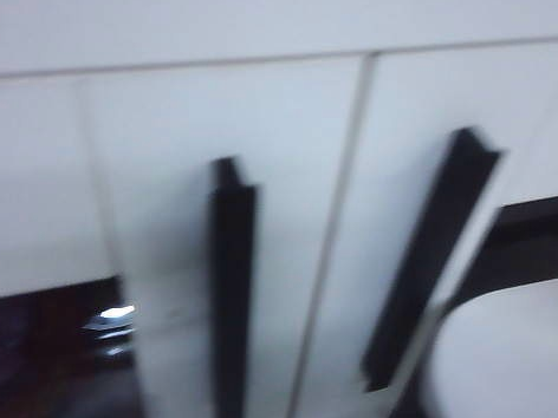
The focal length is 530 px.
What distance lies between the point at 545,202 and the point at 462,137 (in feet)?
0.22

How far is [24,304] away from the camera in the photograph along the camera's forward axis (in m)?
0.15

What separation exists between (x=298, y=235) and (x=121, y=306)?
0.06 meters

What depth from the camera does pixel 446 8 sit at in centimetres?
12.4

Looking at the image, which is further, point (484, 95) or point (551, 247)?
point (551, 247)

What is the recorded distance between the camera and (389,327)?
0.21m

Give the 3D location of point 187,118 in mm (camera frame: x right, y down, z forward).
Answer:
(-21, -21, 126)

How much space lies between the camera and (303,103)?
0.433 feet

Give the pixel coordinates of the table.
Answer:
[539, 381]

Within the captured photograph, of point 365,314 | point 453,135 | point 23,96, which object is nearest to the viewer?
point 23,96

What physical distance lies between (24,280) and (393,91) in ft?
0.36

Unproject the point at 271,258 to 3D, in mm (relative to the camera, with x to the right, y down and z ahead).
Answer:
(-2, 16, 171)

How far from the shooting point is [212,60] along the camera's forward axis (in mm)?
117

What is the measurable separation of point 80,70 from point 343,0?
0.06 m

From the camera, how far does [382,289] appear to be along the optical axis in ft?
0.67

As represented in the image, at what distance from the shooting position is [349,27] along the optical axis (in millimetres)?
120

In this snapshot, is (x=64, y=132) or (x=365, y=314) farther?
(x=365, y=314)

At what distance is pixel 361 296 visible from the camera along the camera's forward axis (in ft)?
0.67
